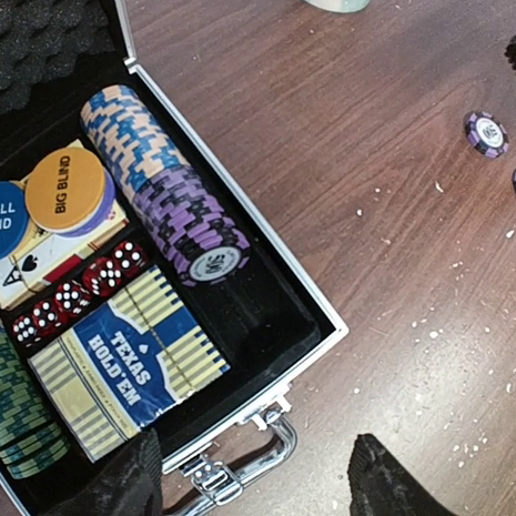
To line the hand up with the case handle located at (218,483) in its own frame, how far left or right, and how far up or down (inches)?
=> Move the gripper 0.7in to the left and 3.5in down.
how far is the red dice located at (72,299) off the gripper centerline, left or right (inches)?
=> About 3.9in to the left.
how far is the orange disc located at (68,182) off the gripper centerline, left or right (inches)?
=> About 4.0in to the left.
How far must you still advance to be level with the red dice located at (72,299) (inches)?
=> About 3.8in, forward only.
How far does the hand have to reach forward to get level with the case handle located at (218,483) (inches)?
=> Around 1.8in forward.
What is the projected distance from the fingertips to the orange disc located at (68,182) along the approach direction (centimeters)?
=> Approx. 12.0cm.
